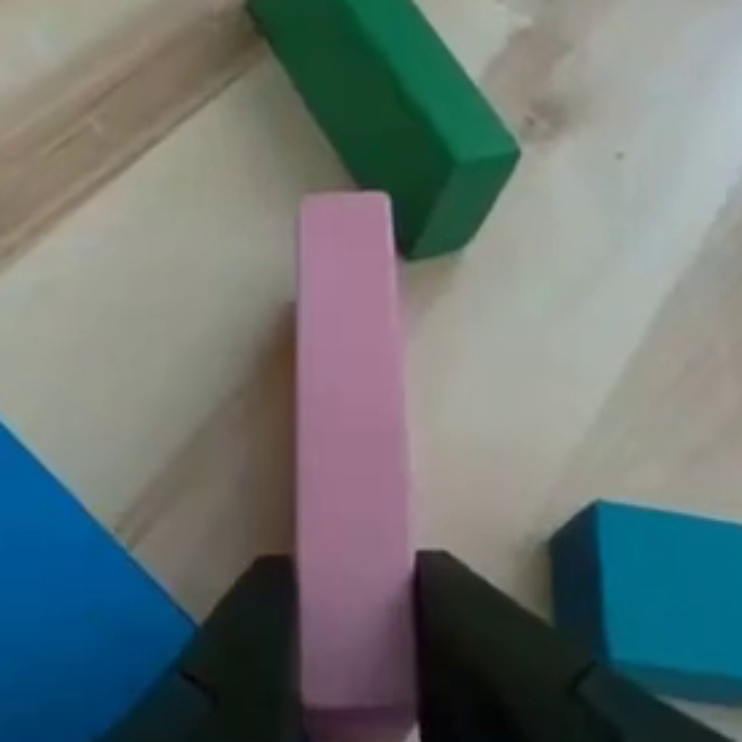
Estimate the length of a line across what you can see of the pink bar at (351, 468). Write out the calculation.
True span ≈ 1.2 cm
Opposite edges: (298, 469), (408, 467)
Apparent span = sqrt((408 - 298)^2 + (469 - 467)^2) = 110 px
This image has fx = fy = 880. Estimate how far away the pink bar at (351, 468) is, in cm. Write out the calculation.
Depth = focal length * true span / apparent span = 880 * 1.2 / 110 = 9.6 cm
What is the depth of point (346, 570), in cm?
8.8
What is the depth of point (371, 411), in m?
0.10
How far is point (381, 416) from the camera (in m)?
0.10
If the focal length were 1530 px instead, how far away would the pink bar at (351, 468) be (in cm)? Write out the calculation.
Depth = focal length * true span / apparent span = 1530 * 1.2 / 110 = 16.7 cm
